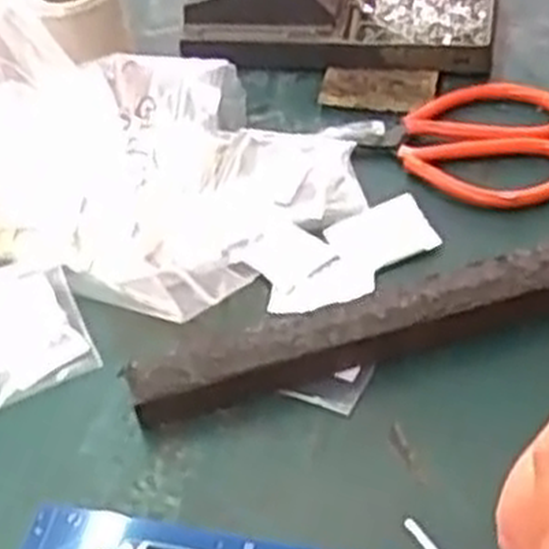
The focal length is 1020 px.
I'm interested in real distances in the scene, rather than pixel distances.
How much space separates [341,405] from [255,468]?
40mm

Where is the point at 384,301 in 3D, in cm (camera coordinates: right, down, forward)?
(4.1, 1.0, 38.8)

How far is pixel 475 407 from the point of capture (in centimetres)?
37.5

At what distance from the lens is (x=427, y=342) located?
1.262 feet

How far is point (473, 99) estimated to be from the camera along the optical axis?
0.484 meters

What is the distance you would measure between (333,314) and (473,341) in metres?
0.053

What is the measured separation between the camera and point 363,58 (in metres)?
0.508

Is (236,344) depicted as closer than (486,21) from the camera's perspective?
Yes

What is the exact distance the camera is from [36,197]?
0.444 metres

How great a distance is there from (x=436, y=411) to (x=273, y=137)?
0.539 ft

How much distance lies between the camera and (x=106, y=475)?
367 millimetres

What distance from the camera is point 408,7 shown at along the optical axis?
20.79 inches

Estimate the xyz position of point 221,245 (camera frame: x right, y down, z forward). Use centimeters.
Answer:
(-2.3, -1.2, 43.4)

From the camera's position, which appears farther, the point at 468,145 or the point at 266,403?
the point at 468,145

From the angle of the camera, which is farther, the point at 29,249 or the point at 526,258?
the point at 29,249

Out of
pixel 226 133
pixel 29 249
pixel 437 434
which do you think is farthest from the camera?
pixel 226 133

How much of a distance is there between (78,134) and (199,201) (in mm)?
61

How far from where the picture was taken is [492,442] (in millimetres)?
366

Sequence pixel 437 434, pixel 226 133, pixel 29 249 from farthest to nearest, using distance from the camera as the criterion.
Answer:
pixel 226 133, pixel 29 249, pixel 437 434

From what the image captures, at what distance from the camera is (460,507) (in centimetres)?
34.8

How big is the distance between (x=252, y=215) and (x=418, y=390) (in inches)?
4.40

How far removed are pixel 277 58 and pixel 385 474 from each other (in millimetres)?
243

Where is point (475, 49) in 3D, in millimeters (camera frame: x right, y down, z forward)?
(98, -109, 492)
